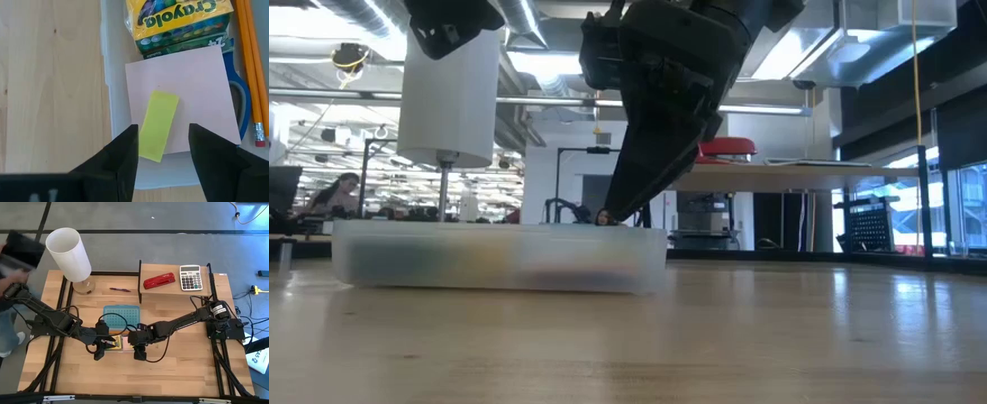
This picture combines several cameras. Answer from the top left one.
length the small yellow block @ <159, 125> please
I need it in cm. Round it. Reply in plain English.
My estimate is 5 cm.
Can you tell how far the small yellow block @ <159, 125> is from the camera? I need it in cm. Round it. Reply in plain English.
Maybe 13 cm.
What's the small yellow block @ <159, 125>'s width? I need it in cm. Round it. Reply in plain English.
Around 2 cm, I'd say.
